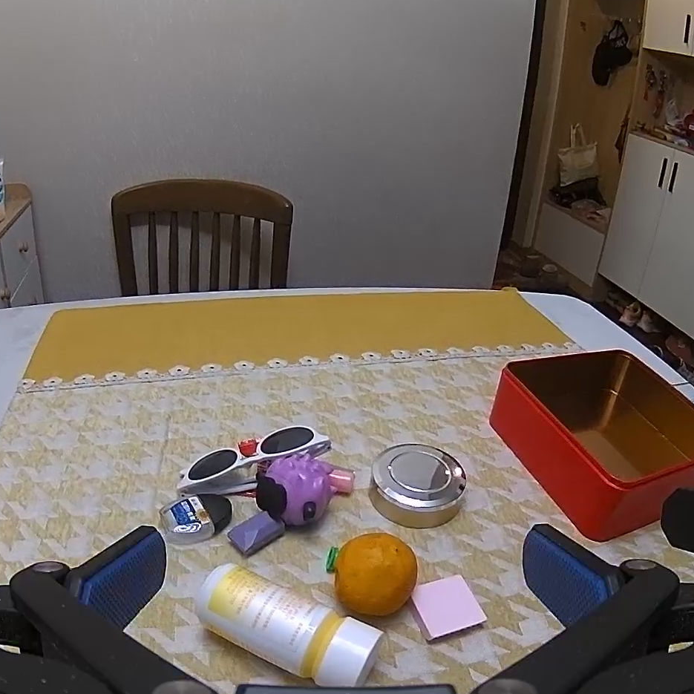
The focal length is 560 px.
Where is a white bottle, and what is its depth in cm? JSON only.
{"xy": [299, 635], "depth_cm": 27.8}
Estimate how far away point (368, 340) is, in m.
0.642
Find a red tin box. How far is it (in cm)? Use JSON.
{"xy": [600, 430], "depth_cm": 54.9}
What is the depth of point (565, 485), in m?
0.426
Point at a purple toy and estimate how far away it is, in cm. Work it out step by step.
Pixel: (295, 491)
Endpoints: (258, 477), (330, 501)
Apparent size = sqrt((330 - 258)**2 + (501 - 477)**2) = 76 px
Real size ~ 5.4 cm
Depth = focal length * real size / apparent size = 560 * 5.4 / 76 = 39.8 cm
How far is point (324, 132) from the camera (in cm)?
123.1
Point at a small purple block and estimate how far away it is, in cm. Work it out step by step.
Pixel: (258, 531)
Endpoints: (234, 545), (276, 520)
Apparent size = sqrt((276 - 234)**2 + (545 - 520)**2) = 49 px
Real size ~ 3.4 cm
Depth = focal length * real size / apparent size = 560 * 3.4 / 49 = 38.9 cm
